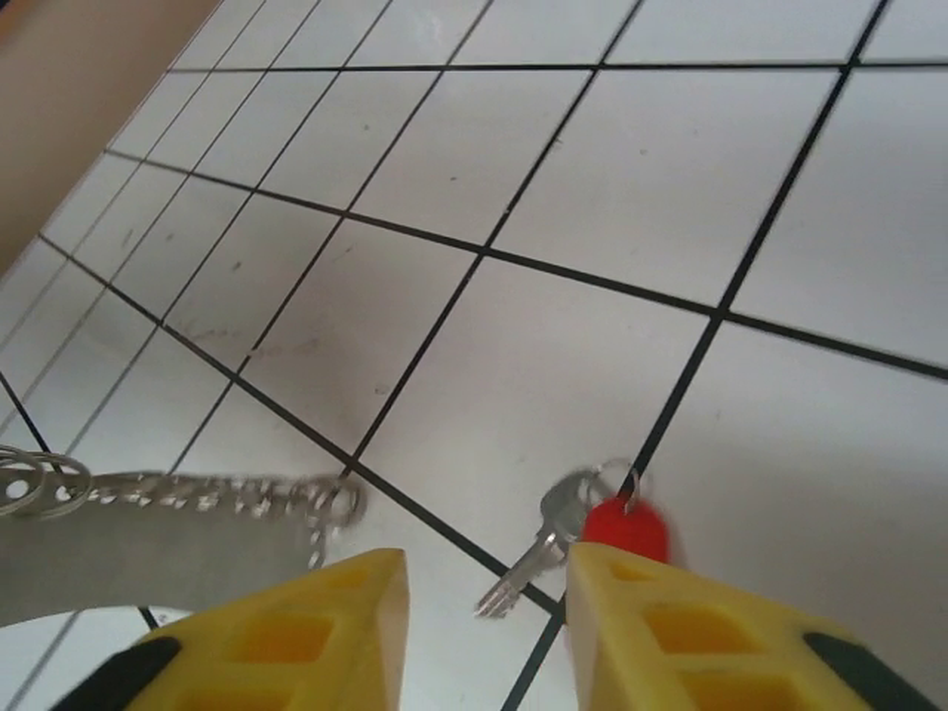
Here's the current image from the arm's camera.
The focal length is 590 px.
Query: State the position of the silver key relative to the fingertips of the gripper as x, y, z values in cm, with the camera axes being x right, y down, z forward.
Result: [2.5, 1.0, 8.2]
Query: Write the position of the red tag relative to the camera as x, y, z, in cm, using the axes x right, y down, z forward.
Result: [4.4, 4.6, 15.5]
